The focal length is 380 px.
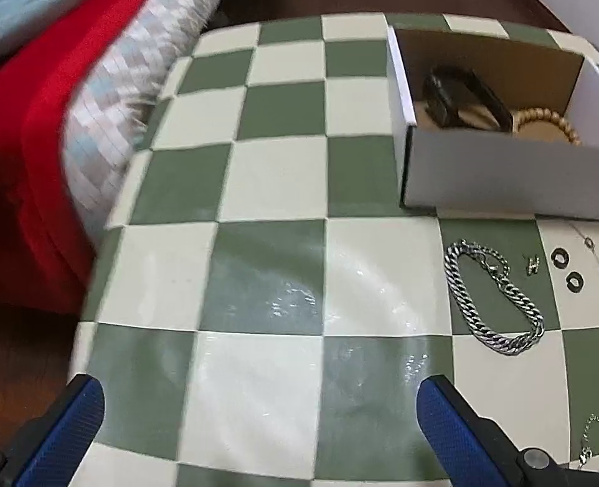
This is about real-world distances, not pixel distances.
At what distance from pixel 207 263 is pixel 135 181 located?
11.2 cm

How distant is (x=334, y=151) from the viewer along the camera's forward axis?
0.923 ft

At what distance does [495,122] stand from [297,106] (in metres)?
0.171

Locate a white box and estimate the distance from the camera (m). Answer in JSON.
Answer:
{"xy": [505, 180], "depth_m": 0.209}

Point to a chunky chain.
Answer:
(495, 298)

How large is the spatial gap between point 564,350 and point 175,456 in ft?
0.768

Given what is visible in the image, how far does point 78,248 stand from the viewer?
1.256 ft

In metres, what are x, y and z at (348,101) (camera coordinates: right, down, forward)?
(0.044, -0.122, 0.311)

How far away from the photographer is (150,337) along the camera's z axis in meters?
0.218

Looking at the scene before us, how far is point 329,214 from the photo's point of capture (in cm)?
25.1

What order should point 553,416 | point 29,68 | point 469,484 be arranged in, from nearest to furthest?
point 469,484 < point 553,416 < point 29,68

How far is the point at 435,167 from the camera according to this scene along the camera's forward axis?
21.2cm

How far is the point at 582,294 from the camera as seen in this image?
19.8cm

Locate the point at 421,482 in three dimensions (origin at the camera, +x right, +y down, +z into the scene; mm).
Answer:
(65, 119, 159)

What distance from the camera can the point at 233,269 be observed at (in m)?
0.237

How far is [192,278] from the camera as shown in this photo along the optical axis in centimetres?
23.7

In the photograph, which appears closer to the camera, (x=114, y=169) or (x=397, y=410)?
(x=397, y=410)

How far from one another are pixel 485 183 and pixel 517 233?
45 millimetres

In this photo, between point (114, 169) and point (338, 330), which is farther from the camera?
point (114, 169)
